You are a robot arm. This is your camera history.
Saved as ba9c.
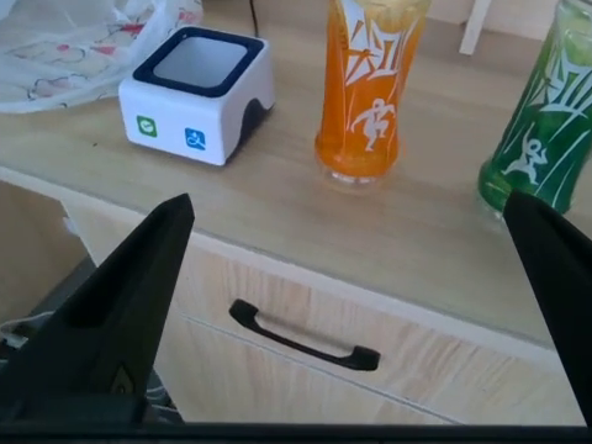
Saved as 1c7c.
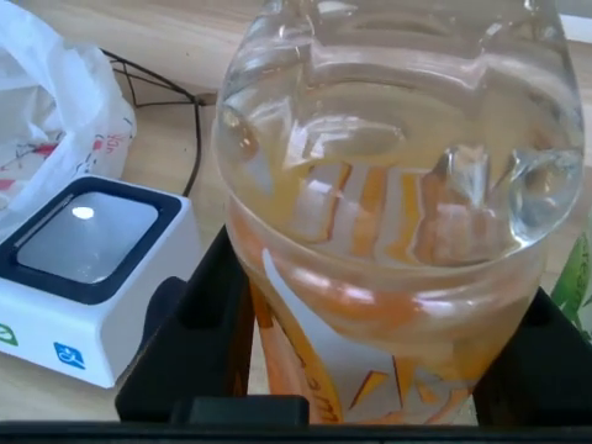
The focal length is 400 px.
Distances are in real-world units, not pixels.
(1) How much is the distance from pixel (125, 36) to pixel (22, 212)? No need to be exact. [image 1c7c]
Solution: 378 mm
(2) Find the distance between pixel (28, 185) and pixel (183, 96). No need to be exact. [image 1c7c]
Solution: 275 mm
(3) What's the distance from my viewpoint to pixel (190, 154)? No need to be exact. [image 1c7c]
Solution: 465 mm
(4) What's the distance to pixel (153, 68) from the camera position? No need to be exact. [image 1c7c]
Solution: 623 mm
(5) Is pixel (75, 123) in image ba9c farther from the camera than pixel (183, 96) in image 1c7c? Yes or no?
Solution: No
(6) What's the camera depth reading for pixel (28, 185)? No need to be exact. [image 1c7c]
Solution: 365 mm
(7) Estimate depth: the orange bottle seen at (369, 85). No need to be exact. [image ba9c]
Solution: 263 mm
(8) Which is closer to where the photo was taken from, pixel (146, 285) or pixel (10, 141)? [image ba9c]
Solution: Pixel (146, 285)
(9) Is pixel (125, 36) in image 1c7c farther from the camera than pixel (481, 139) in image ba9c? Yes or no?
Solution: Yes
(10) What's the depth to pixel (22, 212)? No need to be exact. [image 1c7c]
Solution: 350 mm
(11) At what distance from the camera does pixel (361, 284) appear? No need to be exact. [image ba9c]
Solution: 278 mm
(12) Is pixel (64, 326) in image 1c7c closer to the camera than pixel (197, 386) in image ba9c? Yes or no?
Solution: Yes
